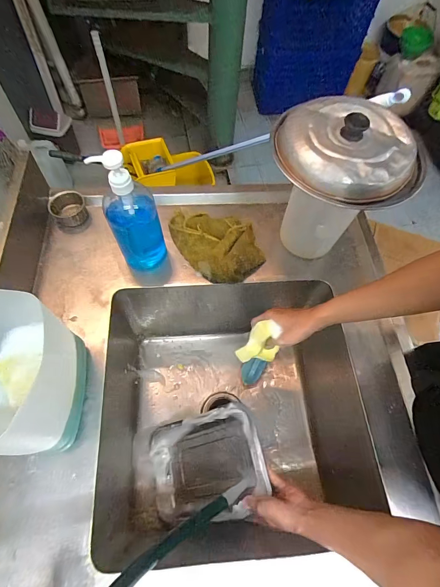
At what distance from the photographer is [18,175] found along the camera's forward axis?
132.4cm

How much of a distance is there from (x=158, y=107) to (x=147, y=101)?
78mm

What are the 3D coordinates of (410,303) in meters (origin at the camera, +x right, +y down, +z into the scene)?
(0.284, 0.015, 0.469)

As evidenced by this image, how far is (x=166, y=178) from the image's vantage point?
1.401 metres

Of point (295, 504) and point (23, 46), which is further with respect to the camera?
point (23, 46)

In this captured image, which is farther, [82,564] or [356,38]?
[356,38]

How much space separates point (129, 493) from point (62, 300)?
1.517ft

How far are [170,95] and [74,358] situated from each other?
191.3 centimetres

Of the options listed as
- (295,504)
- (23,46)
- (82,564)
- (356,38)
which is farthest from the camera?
(356,38)

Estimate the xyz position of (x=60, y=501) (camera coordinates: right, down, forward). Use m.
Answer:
(-0.243, 0.316, 0.466)

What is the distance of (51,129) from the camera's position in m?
1.771

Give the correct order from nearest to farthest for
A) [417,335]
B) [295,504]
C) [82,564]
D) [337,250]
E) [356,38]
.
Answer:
1. [82,564]
2. [295,504]
3. [417,335]
4. [337,250]
5. [356,38]

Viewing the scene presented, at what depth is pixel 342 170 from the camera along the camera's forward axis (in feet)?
1.507

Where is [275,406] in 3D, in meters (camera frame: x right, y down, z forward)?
(0.148, 0.304, 0.833)

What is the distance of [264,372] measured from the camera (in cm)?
86.2

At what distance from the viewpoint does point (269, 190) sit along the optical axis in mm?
754

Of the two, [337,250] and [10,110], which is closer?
[337,250]

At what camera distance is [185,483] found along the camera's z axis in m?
0.717

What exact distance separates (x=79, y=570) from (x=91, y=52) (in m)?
1.977

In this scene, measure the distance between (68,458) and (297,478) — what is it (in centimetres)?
54.1

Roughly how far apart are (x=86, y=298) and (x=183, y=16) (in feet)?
4.197

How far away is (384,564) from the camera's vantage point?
0.338m

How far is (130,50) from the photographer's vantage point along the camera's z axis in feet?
5.036
